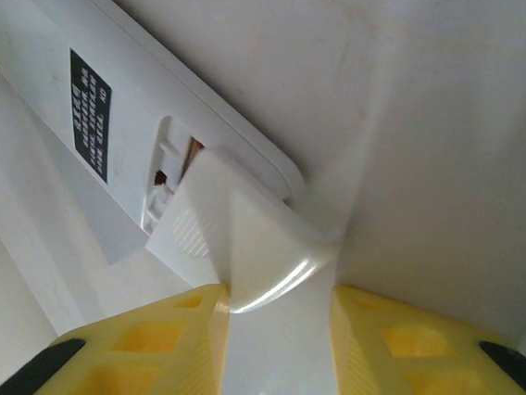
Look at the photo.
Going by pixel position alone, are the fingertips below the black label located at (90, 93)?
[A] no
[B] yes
B
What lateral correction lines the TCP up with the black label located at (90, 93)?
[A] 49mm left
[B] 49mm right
A
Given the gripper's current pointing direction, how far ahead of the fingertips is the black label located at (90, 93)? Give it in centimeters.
2.2cm
